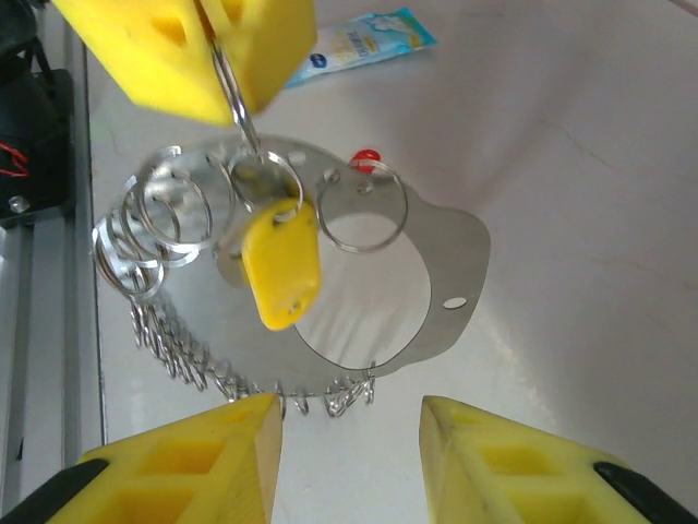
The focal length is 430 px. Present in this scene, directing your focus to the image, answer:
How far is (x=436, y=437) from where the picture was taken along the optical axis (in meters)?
0.079

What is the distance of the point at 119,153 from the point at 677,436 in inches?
17.77

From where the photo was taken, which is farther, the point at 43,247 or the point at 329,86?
the point at 329,86

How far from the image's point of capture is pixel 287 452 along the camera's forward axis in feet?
0.770

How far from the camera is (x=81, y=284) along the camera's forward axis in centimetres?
29.6

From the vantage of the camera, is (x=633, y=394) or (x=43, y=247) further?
(x=43, y=247)

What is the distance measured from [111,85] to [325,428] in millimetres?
399

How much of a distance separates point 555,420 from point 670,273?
151 mm

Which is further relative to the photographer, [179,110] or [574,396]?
[574,396]

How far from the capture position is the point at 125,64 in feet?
0.275

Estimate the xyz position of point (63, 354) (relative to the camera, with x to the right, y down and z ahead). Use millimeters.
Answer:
(-178, 58, 267)

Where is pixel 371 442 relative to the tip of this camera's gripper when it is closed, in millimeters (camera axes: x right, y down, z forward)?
(12, 67, 144)

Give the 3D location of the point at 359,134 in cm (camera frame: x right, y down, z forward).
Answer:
(1.1, -11.5, 38.8)

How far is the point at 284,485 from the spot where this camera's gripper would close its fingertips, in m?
0.160

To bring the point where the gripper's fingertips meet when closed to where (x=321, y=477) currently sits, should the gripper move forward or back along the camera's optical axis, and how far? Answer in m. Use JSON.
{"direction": "forward", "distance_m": 0.134}

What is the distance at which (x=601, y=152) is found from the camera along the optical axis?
1.240 feet

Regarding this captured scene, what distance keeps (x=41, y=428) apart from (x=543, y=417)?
0.943 ft

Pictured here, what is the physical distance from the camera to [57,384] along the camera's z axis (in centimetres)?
25.5

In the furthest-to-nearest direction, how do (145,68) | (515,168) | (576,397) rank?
(515,168)
(576,397)
(145,68)

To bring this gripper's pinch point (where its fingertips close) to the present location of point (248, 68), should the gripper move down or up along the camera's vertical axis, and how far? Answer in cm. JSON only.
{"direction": "up", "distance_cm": 7.0}

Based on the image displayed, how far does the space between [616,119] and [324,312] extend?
34.3cm

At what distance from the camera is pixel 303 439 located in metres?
0.239

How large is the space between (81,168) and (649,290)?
45.2 cm

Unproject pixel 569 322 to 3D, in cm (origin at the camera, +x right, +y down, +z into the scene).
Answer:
(14.7, 4.0, 28.1)

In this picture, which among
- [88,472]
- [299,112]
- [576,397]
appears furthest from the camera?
[299,112]

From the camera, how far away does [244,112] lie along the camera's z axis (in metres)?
0.083

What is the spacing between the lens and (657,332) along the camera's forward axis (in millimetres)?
277
